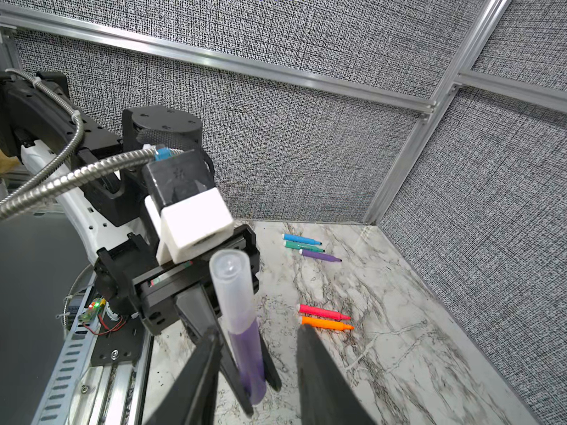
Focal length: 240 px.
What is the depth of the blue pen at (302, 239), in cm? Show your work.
Actual size ≈ 11.6 cm
Edges: (283, 236), (321, 243)
Size in the image = √((321 - 283)² + (243 - 236)²) = 39 px
Distance = focal length · actual size / size in the image = 240 · 11.6 / 39 = 71.4 cm
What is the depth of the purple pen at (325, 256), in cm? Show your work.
Actual size ≈ 12.5 cm
Edges: (299, 251), (341, 260)
Size in the image = √((341 - 299)² + (260 - 251)²) = 43 px
Distance = focal length · actual size / size in the image = 240 · 12.5 / 43 = 69.8 cm
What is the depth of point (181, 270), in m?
0.172
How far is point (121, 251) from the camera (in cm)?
36.6
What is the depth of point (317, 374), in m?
0.068
